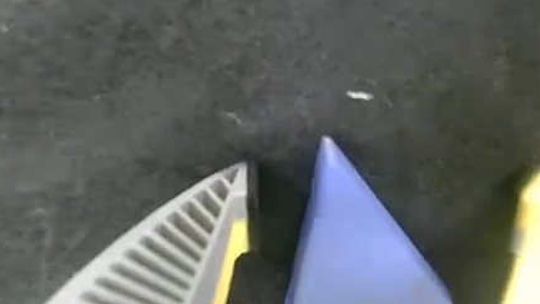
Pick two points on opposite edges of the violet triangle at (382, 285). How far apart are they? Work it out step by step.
Physical span ≈ 3.6 cm
Opposite edges: (294, 266), (452, 300)
Span in pixels = √((452 − 294)² + (300 − 266)²) = 162 px
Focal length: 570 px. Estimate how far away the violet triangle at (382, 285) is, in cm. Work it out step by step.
Depth = focal length × physical span / span in pixels = 570 × 3.6 / 162 = 12.7 cm
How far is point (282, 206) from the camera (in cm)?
11.2
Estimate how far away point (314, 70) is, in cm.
10.0
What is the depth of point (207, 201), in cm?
10.6
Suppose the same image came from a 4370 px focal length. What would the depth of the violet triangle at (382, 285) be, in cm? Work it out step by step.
Depth = focal length × physical span / span in pixels = 4370 × 3.6 / 162 = 97.1 cm
